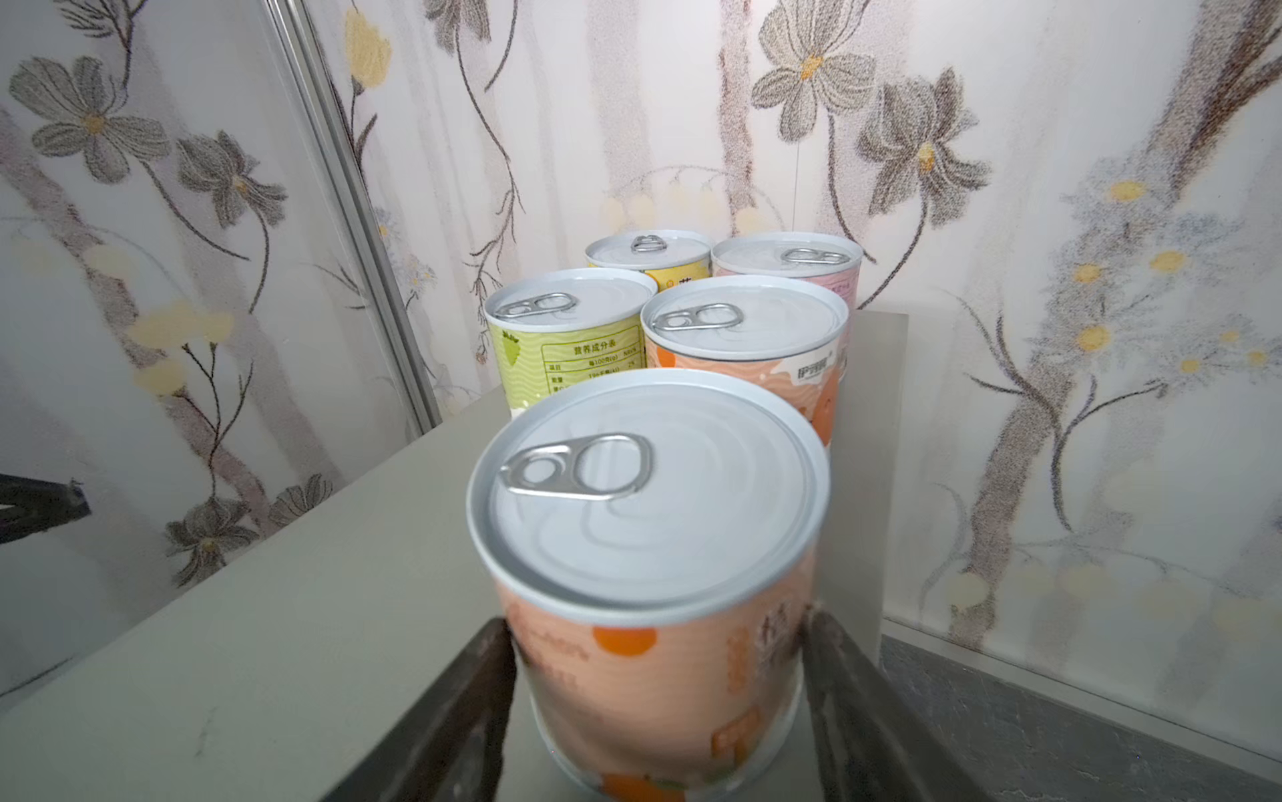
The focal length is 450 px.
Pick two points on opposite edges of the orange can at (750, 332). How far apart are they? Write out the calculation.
Real size ~ 7.6 cm
Opposite edges: (664, 293), (839, 373)
Size in pixels = sqrt((839 - 664)**2 + (373 - 293)**2) = 192 px
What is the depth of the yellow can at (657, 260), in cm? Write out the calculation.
Real size ~ 6.7 cm
Opposite edges: (587, 260), (710, 260)
Size in pixels = 710 - 587 = 123 px
Depth = focal length * real size / size in pixels = 450 * 6.7 / 123 = 24.5 cm
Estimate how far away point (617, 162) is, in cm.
46.4
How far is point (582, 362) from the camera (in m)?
0.176
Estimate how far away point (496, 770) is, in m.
0.087
